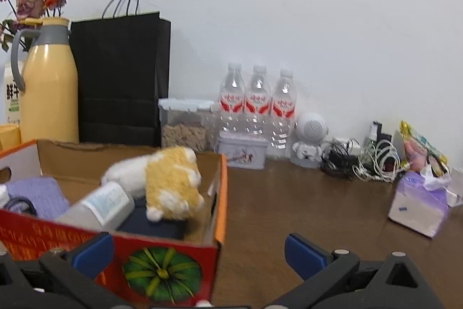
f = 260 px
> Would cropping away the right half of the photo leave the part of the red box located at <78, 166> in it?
Yes
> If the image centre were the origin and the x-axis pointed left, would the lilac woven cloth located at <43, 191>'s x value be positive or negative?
Positive
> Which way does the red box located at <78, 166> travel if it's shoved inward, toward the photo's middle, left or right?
Right
